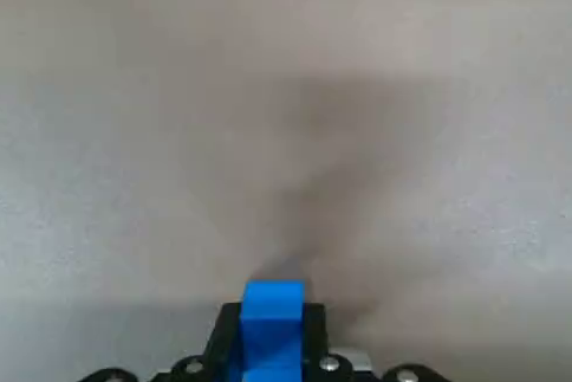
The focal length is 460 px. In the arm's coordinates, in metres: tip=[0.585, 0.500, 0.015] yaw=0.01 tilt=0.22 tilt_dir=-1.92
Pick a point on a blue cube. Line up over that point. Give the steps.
Blue cube: at (273, 332)
Where the gripper would land: (276, 323)
Gap right in the picture ~ 0.002 m
Gap up in the picture ~ 0.013 m
Picture right, in the arm's axes = (cos(yaw), sin(yaw)) = (cos(0.01), sin(0.01)) = (1.000, 0.010)
Picture up, in the arm's axes = (-sin(yaw), cos(yaw)) = (-0.010, 1.000)
Move = gap right * picture right + gap up * picture up = 0.002 * (1.000, 0.010) + 0.013 * (-0.010, 1.000) = (0.002, 0.013) m
Goal = tip + move = (0.585, 0.500) + (0.002, 0.013) = (0.587, 0.513) m
Length of the move = sqrt(0.002**2 + 0.013**2) = 0.013 m
Lined up already (within 0.02 m)? 0.013 < 0.02, so yes
